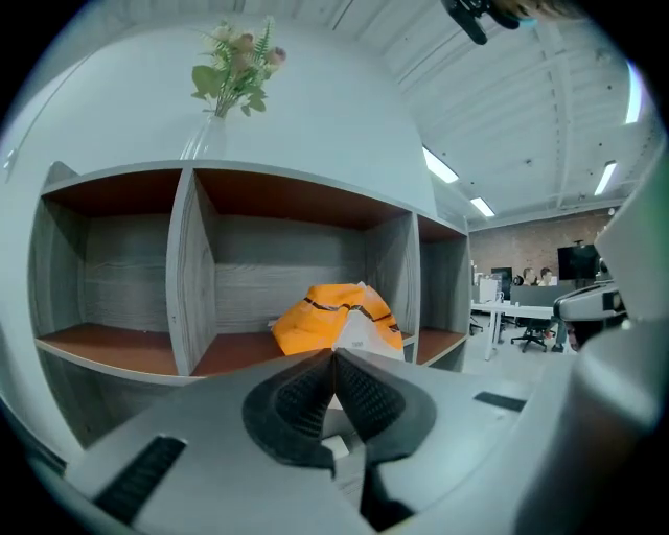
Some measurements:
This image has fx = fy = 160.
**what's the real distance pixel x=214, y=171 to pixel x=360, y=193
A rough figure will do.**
It's about 17 centimetres.

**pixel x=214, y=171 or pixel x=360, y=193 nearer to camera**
Pixel x=214, y=171, I think.

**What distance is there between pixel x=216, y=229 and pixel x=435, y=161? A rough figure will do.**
I'd say 213 centimetres.

